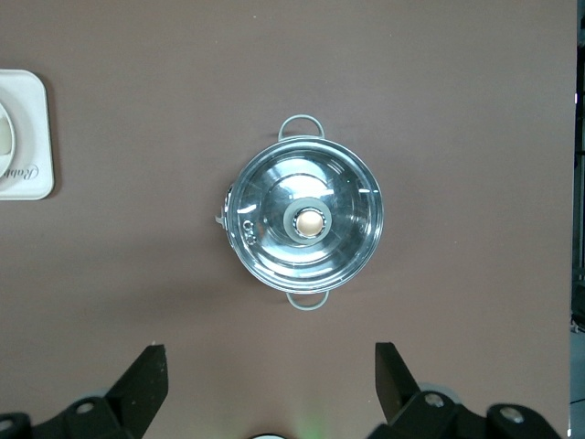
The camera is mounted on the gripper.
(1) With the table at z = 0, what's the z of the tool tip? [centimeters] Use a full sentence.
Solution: To bring its tips level with the table, the hand must descend 51.2 cm.
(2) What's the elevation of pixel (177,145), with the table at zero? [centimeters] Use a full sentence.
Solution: Pixel (177,145) is 0.0 cm above the table.
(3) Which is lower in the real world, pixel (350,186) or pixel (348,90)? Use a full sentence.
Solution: Of pixel (350,186) and pixel (348,90), pixel (348,90) is lower.
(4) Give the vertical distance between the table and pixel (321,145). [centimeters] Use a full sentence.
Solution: Measured up from the table, pixel (321,145) is at 11.6 cm.
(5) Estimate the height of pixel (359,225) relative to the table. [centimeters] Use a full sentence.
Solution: Pixel (359,225) is 8.8 cm above the table.
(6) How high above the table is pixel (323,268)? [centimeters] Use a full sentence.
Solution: Pixel (323,268) is 9.3 cm above the table.
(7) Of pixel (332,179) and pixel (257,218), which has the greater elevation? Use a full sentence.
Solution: The one that's higher is pixel (257,218).
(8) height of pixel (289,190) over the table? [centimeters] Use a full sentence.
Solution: Measured up from the table, pixel (289,190) is at 8.4 cm.
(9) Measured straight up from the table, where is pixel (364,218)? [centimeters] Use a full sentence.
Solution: Measured up from the table, pixel (364,218) is at 9.3 cm.
